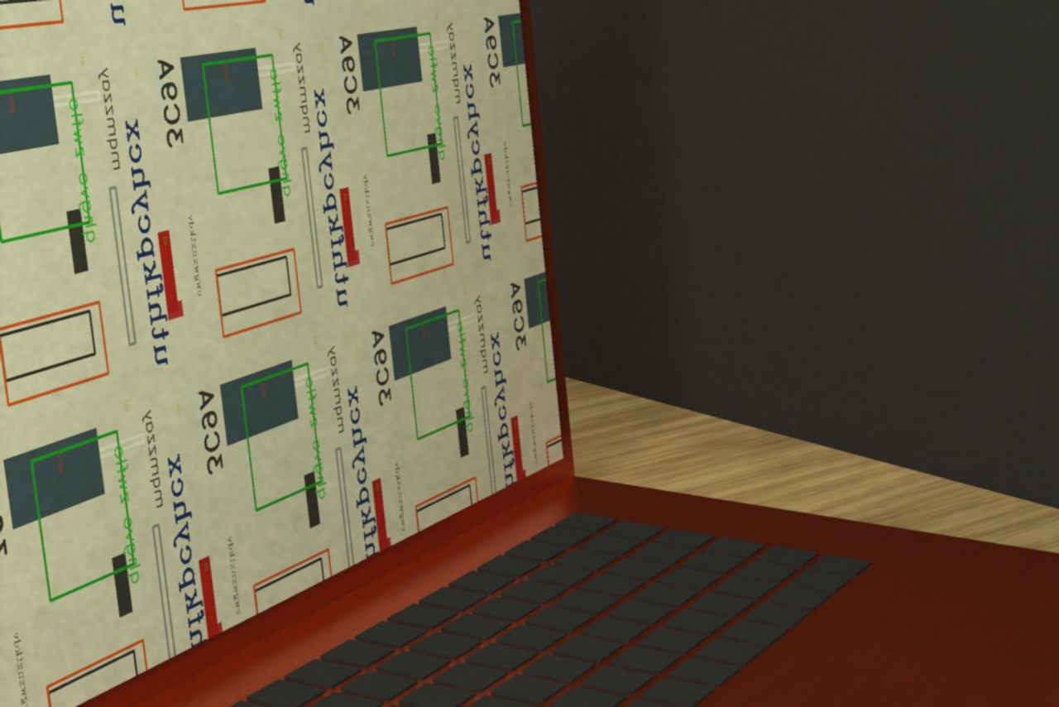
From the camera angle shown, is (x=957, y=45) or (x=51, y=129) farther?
(x=957, y=45)

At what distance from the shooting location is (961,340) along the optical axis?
2.947 feet

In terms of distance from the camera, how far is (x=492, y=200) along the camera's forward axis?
812 millimetres

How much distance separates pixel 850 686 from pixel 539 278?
0.789 feet

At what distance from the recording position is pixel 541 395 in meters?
0.843

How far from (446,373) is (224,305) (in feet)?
0.426

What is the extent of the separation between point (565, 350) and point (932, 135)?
0.788 ft

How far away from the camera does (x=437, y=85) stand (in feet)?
2.553

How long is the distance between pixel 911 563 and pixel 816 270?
21.0 cm

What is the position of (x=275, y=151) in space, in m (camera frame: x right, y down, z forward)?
(-0.077, -0.061, 0.693)

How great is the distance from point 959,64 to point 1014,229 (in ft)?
0.222

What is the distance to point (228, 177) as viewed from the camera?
672 millimetres

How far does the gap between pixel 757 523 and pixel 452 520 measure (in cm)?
11.0

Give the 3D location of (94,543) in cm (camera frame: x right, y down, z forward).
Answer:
(-11.7, 5.1, 61.6)

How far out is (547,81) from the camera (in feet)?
3.458

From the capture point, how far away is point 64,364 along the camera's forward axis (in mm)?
606

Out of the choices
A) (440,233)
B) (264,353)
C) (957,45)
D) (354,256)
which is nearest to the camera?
(264,353)

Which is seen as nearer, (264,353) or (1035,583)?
(264,353)

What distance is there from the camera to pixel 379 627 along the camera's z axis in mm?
695

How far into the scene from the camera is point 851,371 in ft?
3.092

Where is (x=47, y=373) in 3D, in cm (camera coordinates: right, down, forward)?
(-12.7, 0.5, 60.0)

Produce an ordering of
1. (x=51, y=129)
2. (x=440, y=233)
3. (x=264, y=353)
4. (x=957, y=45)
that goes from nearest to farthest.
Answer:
(x=51, y=129) → (x=264, y=353) → (x=440, y=233) → (x=957, y=45)

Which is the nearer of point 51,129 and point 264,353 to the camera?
point 51,129
